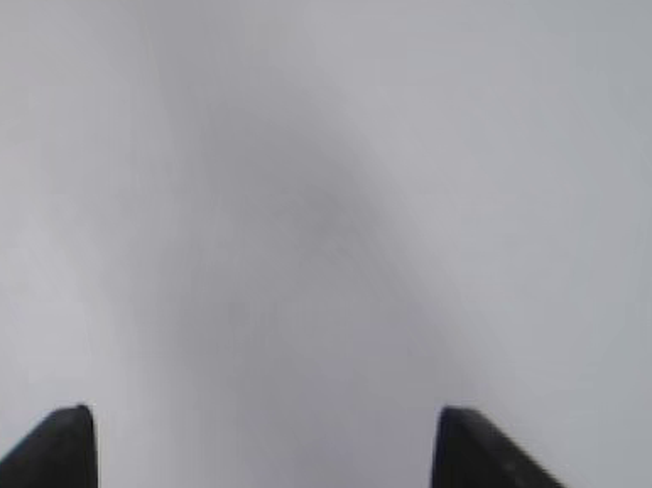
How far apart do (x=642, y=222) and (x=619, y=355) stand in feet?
0.209

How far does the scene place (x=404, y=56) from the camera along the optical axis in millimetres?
396

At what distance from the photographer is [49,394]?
361mm

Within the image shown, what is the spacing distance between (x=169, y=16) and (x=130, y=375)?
0.166 meters

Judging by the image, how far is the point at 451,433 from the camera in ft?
0.367

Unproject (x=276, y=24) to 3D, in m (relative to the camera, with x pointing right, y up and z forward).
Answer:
(-0.023, 0.102, 0.387)

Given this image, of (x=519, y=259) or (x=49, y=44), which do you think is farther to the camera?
(x=519, y=259)

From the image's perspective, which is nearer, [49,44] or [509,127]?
[49,44]

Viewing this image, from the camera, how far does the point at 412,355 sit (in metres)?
0.388

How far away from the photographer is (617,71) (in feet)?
1.351

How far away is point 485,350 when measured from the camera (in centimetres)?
39.4

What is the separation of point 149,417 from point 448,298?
0.148 m

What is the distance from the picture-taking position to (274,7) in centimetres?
38.7

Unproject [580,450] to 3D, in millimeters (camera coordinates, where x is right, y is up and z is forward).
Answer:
(116, -95, 398)

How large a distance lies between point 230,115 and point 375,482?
180 mm

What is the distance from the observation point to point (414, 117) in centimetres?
39.5

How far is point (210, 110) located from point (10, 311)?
12.8cm

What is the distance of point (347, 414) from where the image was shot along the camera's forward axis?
38.2 cm

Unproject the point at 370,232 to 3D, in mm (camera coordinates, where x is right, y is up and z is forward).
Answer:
(21, 5, 388)

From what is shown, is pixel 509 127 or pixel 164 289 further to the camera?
pixel 509 127

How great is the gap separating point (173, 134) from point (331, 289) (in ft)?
0.335
